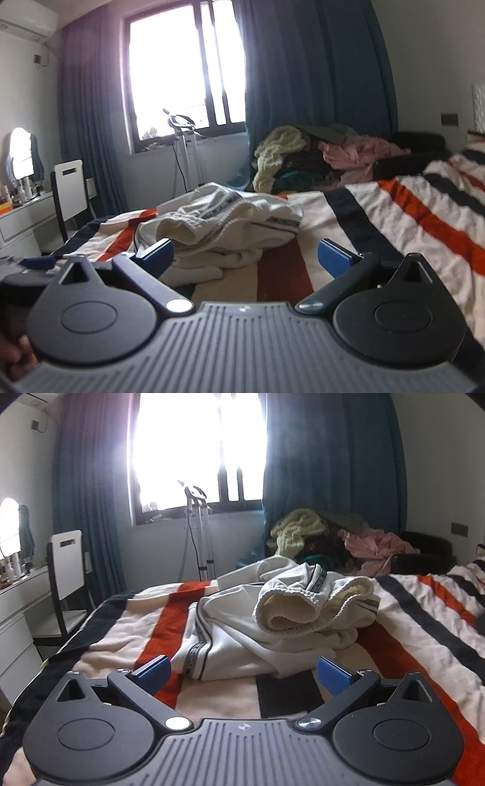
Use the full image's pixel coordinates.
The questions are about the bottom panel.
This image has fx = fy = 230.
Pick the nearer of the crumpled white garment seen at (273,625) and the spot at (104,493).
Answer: crumpled white garment seen at (273,625)
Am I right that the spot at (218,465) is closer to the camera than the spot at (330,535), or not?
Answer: nope
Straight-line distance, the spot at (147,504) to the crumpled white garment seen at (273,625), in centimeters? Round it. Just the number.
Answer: 185
